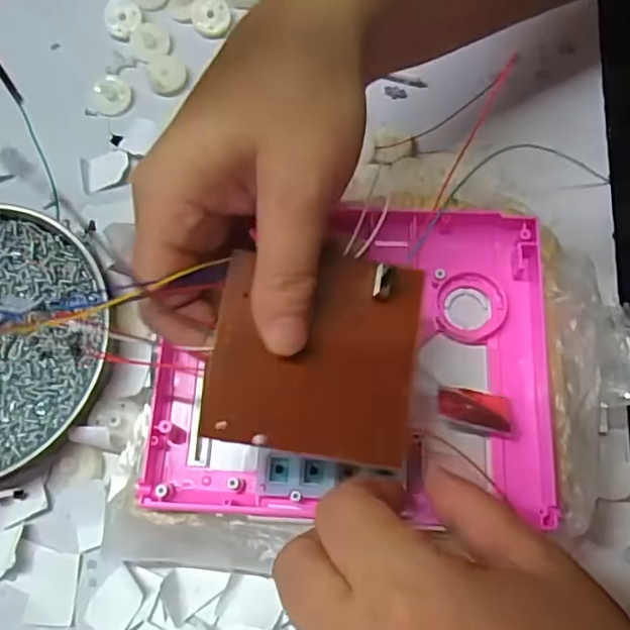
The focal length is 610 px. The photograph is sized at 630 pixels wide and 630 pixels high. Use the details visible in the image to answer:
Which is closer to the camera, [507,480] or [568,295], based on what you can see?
[507,480]

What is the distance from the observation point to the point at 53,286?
301 mm

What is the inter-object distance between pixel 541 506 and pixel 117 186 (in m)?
0.262

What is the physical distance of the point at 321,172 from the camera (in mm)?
187

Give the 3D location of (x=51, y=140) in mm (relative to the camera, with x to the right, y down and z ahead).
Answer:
(-149, -98, 342)

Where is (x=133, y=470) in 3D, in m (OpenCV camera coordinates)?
(-0.077, 0.066, 0.257)

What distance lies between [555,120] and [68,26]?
0.295 m

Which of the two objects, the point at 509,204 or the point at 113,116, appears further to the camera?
the point at 113,116

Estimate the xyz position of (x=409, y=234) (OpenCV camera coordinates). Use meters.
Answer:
(0.043, -0.037, 0.278)

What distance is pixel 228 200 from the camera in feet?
0.642

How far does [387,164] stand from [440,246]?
76 mm

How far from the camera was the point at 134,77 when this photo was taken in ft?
1.169

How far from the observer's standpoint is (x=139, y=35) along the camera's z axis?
1.176 ft

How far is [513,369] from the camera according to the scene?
0.856 feet

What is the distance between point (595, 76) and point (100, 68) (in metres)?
0.287

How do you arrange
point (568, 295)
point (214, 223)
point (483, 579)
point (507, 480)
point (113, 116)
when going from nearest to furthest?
point (483, 579), point (214, 223), point (507, 480), point (568, 295), point (113, 116)

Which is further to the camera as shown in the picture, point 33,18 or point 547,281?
point 33,18

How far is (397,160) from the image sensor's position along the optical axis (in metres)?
0.329

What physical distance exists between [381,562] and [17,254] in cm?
24.0

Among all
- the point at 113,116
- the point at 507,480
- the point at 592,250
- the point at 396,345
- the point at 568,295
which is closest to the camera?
the point at 396,345

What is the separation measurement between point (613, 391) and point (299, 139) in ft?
0.568

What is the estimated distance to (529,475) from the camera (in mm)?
242

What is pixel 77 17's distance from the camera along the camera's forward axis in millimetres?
370
